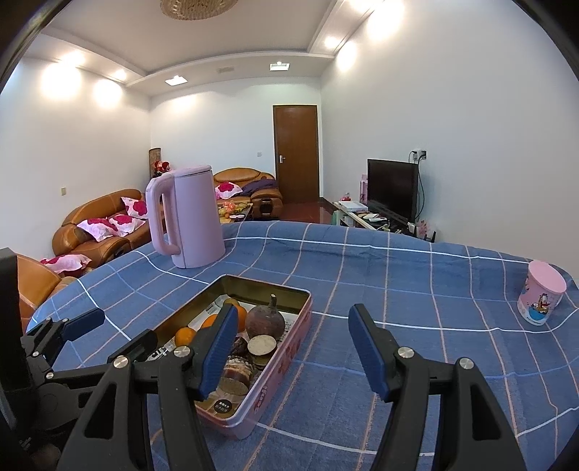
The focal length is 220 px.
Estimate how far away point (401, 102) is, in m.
1.431
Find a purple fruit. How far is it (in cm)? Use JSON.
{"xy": [263, 319], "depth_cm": 24.6}
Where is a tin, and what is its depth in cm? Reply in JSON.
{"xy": [275, 377], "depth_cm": 19.0}
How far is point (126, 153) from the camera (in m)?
2.821
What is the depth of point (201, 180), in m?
0.415
